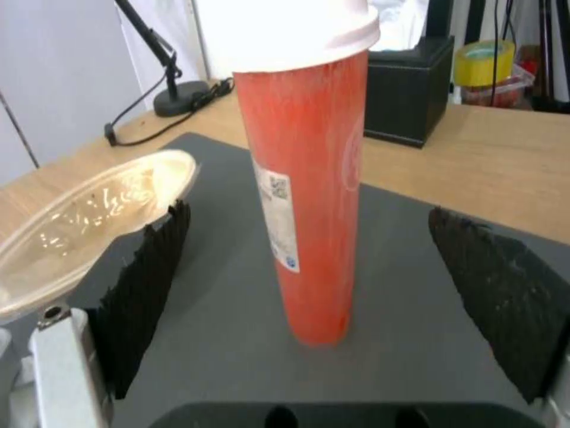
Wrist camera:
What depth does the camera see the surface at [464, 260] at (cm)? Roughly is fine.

10 centimetres.

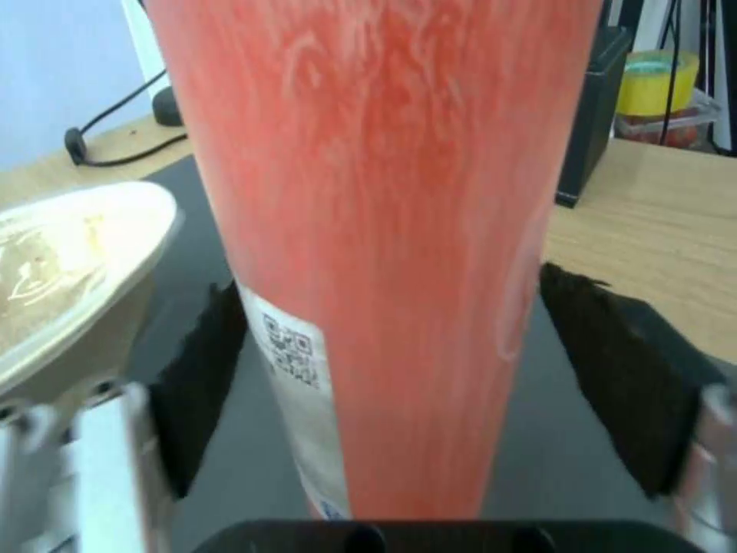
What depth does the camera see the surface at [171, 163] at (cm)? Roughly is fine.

47 centimetres.

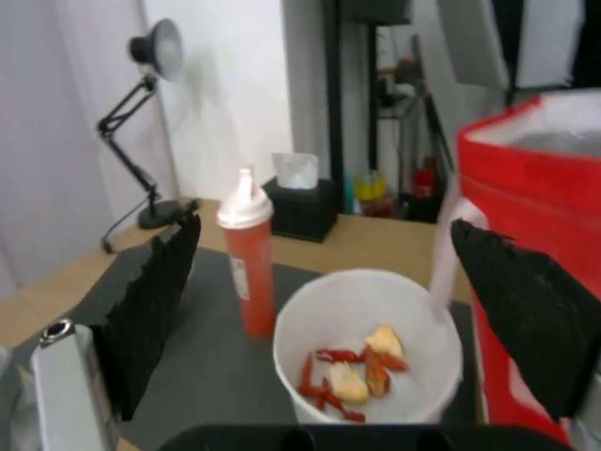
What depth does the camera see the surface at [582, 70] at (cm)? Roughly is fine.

77 centimetres.

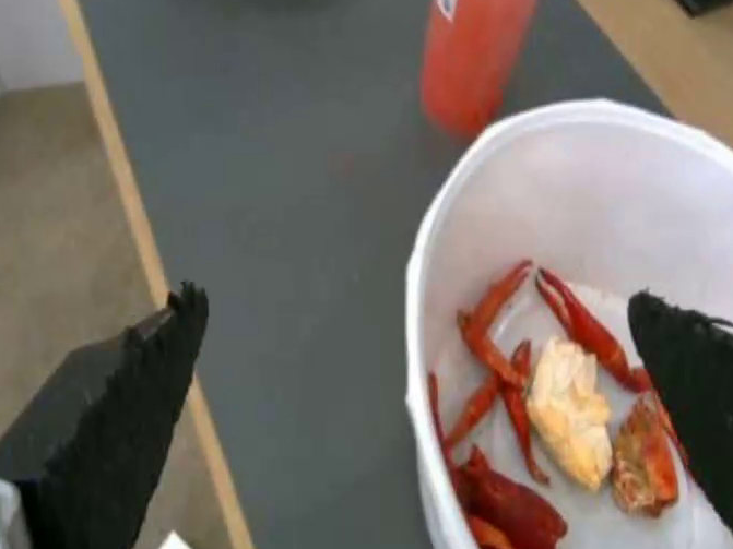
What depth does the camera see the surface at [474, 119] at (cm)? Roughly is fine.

38 centimetres.

